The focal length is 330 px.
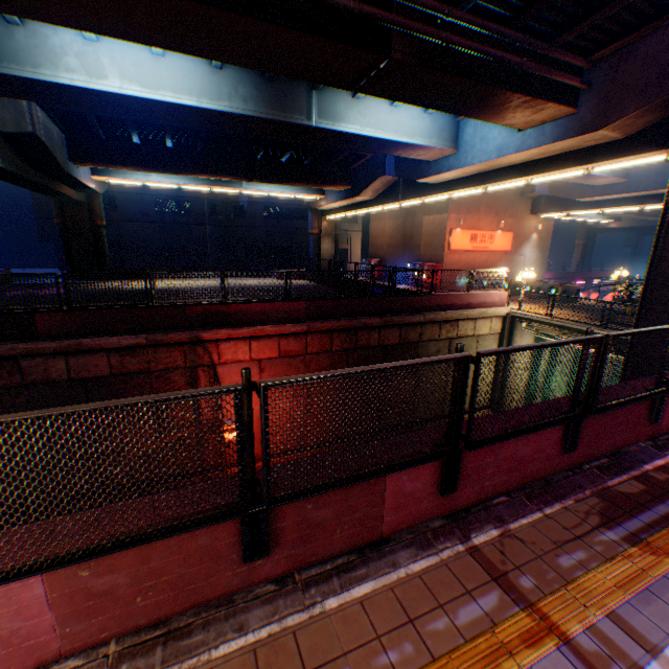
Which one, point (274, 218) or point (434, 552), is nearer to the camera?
point (434, 552)

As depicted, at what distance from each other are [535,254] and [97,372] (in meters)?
33.7

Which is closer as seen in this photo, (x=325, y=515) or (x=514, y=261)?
(x=325, y=515)

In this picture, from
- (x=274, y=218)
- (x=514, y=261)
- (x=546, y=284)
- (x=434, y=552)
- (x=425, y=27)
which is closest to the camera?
(x=434, y=552)

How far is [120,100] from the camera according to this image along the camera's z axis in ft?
36.0

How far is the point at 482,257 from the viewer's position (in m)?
28.0

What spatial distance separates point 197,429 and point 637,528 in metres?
13.2

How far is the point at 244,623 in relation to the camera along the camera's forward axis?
3.01 metres

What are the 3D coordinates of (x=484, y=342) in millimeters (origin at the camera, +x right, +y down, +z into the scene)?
(8471, 443, 18891)

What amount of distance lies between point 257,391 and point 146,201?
1732 inches

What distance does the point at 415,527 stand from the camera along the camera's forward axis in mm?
4051

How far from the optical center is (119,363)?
11.8 metres

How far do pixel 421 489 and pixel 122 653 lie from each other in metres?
3.13

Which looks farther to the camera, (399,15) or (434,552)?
(399,15)

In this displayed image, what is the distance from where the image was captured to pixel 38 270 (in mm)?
40594

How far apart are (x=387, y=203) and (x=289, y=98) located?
41.8 ft

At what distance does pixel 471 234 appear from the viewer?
26.8m

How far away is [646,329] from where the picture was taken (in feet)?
15.6

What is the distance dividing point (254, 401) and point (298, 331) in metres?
3.53

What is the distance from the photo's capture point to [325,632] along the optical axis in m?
2.96

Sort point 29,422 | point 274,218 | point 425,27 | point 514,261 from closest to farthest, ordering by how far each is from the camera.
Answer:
point 29,422, point 425,27, point 514,261, point 274,218

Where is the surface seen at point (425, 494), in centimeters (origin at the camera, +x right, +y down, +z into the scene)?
(110, 193, 403)

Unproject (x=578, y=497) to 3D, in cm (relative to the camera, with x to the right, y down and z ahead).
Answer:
(341, 227, 468)
